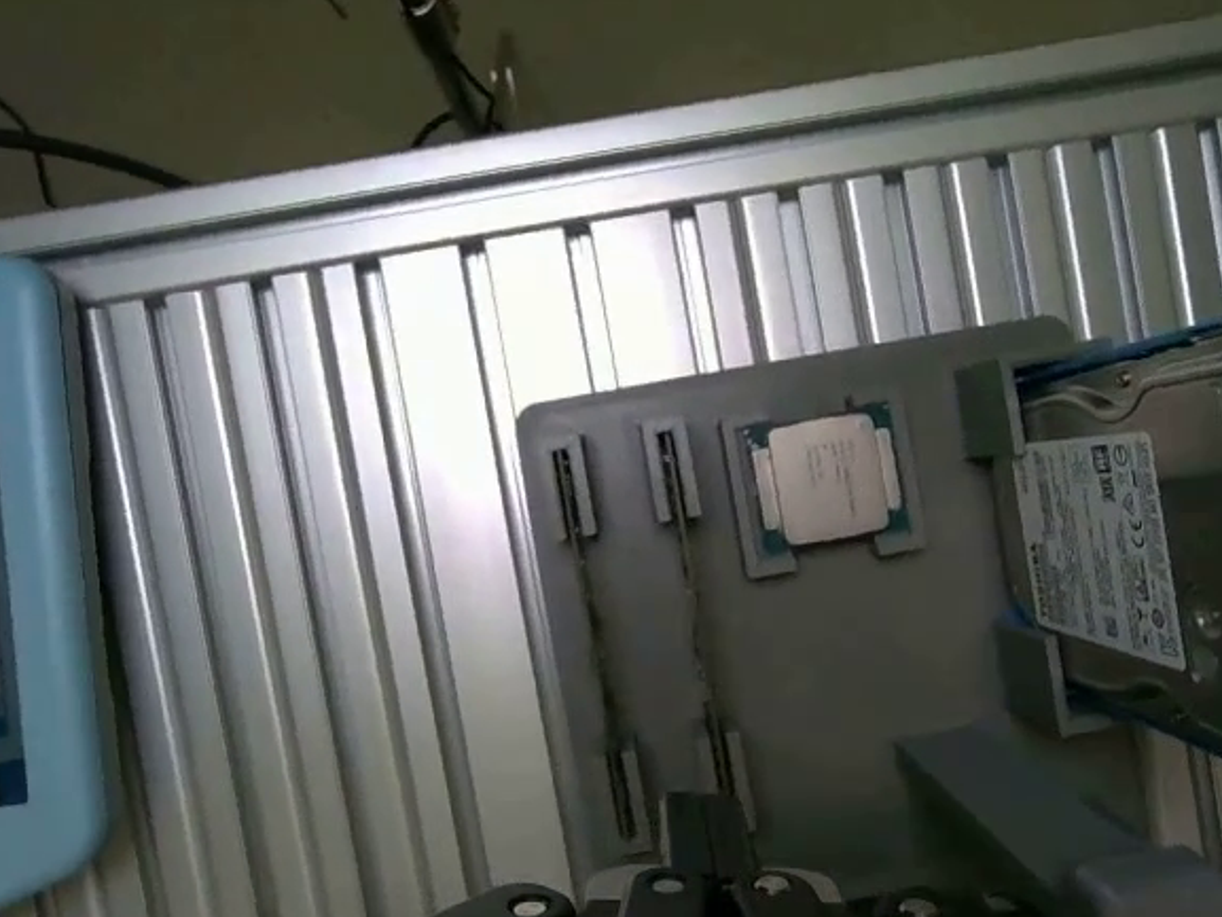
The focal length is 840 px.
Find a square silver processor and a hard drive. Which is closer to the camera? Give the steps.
Square silver processor: pixel (833, 481), depth ~ 29.1 cm
Hard drive: pixel (1146, 547), depth ~ 21.5 cm
Comparison: 21.5 < 29.1
Closer to the camera: hard drive
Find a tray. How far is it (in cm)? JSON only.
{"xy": [850, 689], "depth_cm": 30.5}
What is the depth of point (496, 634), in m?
0.313
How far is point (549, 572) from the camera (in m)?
0.305
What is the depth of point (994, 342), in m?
0.305
